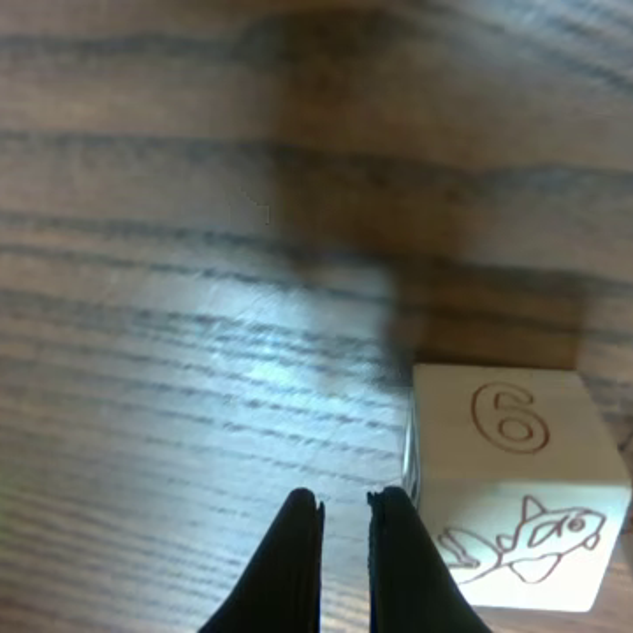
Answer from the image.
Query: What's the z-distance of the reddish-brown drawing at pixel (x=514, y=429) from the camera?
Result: 9.2 cm or so.
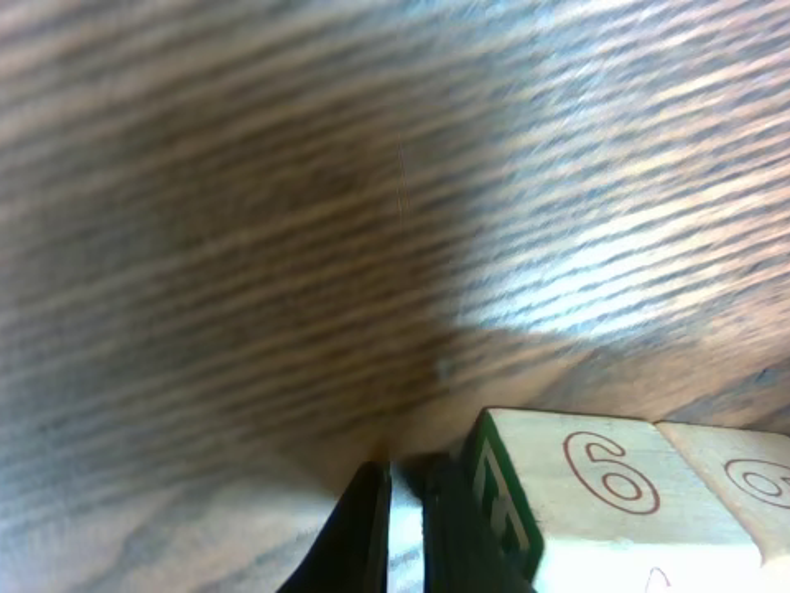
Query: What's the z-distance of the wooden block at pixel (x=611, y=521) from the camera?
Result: 7.1 cm or so.
